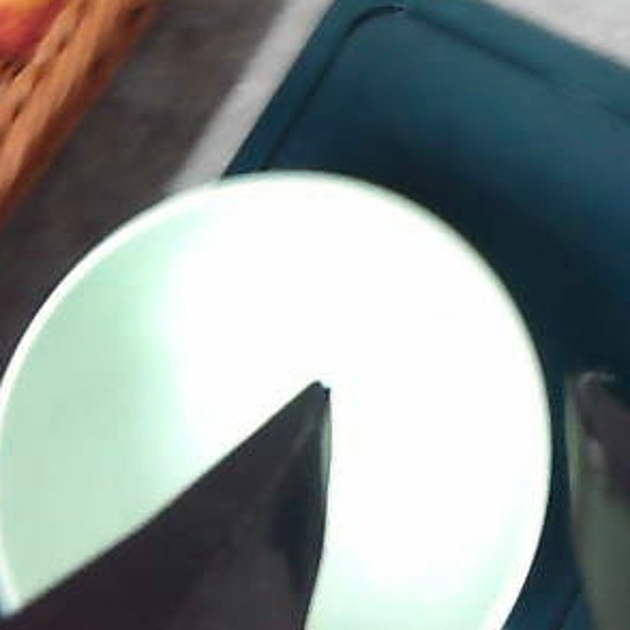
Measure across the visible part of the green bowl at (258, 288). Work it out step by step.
Actual size ≈ 12.8 cm
Edge pixels: (17, 348), (546, 502)
Apparent size = √((546 − 17)² + (502 − 348)²) = 551 px
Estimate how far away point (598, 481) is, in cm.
10.1
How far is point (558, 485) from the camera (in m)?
0.268
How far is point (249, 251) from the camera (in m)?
0.249
